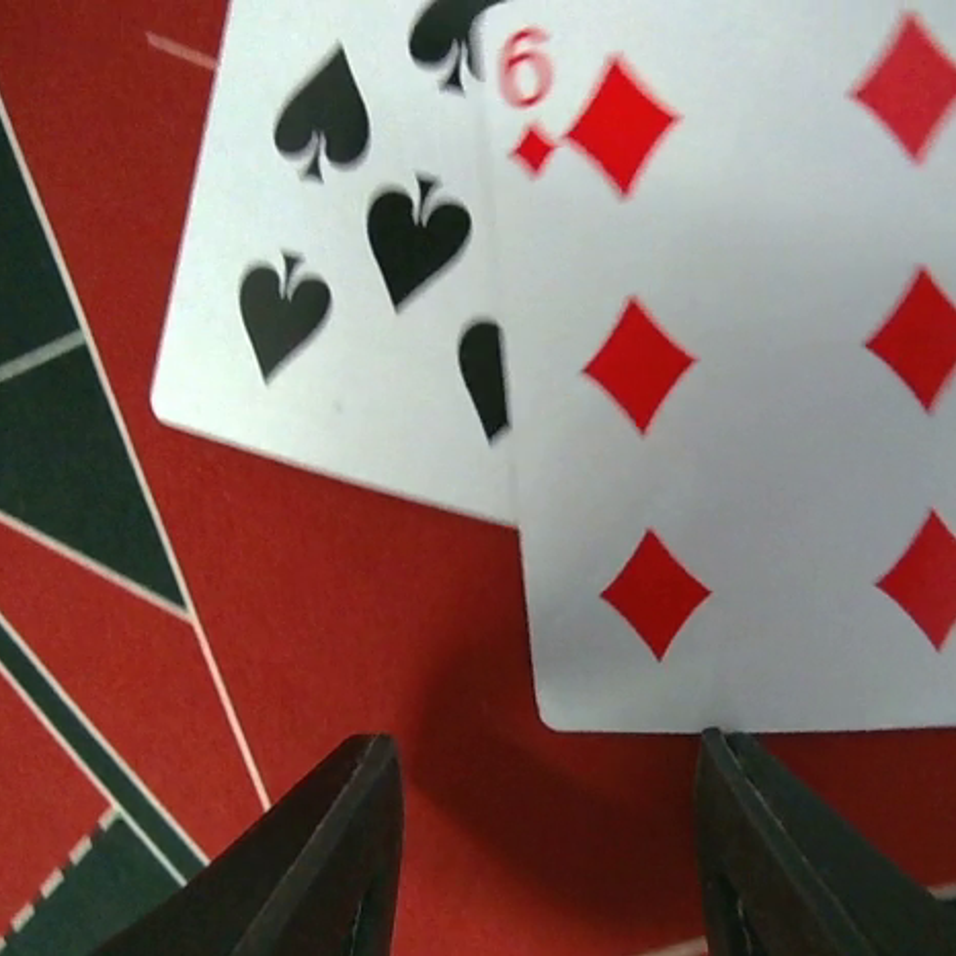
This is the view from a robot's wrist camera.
Which way is the card @ [786, 236] from the fingertips, left or right, and how far in centimeters?
right by 2.6 centimetres
How far must the jaws travel forward to reach the level of the card @ [786, 236] in centimeters?
2.0 centimetres
how much up/down does the arm need to go, in the gripper's frame, to face the card @ [786, 236] straight on
Use centimeters.
up by 6.0 centimetres
